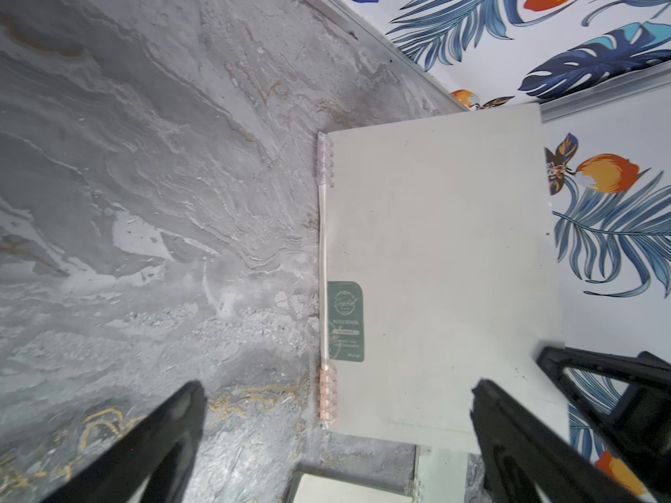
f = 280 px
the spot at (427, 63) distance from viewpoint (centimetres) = 46.1
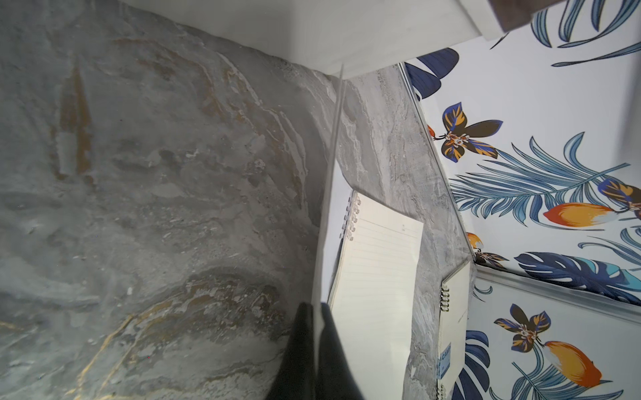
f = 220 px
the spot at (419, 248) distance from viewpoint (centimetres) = 38.8
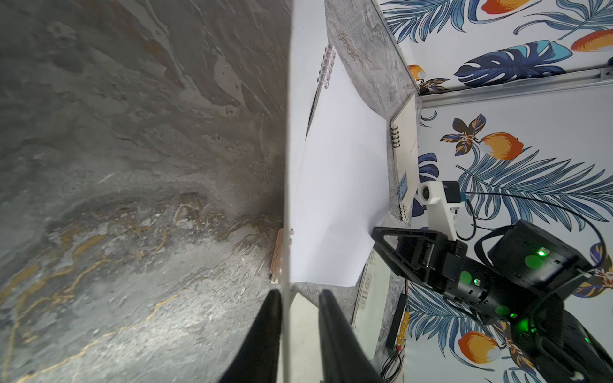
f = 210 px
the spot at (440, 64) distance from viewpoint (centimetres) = 56.7
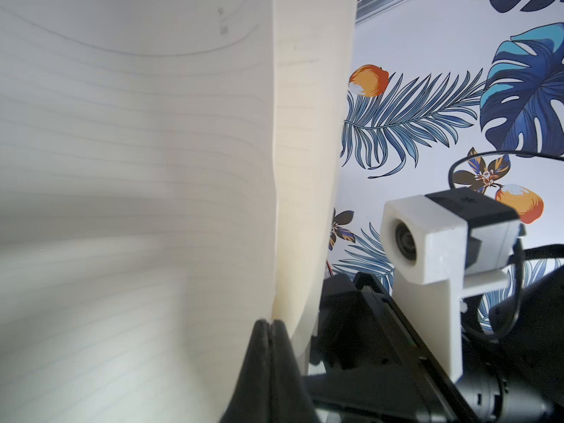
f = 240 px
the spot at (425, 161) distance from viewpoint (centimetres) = 57.2
